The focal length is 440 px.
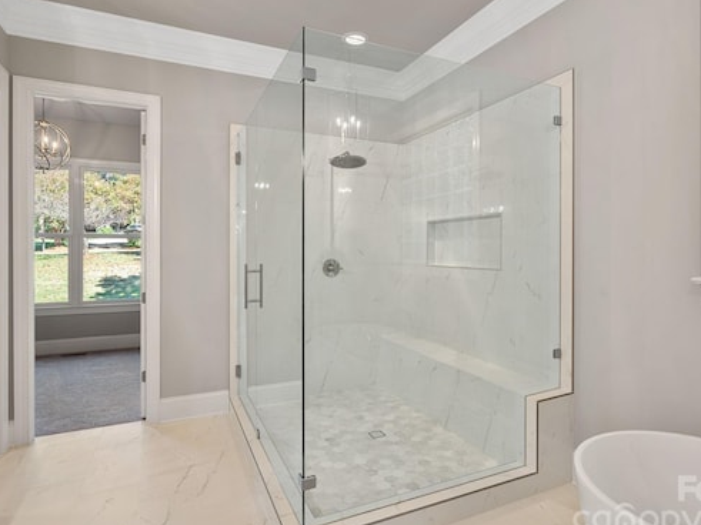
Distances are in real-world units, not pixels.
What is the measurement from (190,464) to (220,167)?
1.91m

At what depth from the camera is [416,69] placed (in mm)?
2392

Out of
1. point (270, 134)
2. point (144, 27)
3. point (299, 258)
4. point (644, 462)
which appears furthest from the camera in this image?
point (144, 27)

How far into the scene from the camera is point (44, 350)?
5.14 metres

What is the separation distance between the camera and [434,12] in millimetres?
2645

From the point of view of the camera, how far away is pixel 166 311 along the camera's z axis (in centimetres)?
306

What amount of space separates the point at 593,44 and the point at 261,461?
2566 mm

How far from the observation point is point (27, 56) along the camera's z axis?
272 cm

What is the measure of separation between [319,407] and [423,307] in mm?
913

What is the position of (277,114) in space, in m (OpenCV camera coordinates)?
(-0.38, -0.78, 2.34)

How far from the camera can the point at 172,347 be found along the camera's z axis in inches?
121

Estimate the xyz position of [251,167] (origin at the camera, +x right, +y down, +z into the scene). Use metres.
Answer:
(-0.61, -0.60, 2.80)

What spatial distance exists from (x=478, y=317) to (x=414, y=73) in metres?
1.43

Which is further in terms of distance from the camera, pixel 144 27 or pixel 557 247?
pixel 144 27

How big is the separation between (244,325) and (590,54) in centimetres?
254

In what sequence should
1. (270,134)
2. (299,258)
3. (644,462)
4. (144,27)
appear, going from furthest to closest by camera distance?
(144,27) > (270,134) > (299,258) > (644,462)

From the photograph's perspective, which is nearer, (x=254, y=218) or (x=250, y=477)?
(x=250, y=477)

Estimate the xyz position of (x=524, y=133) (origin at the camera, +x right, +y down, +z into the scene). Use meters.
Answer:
(0.95, -0.71, 2.36)

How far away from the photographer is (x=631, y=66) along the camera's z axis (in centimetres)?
188

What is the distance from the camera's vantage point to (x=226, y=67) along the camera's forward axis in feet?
10.3

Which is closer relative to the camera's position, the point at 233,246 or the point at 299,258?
the point at 299,258

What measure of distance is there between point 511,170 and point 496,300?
73cm

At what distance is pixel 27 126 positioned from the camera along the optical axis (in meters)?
2.71
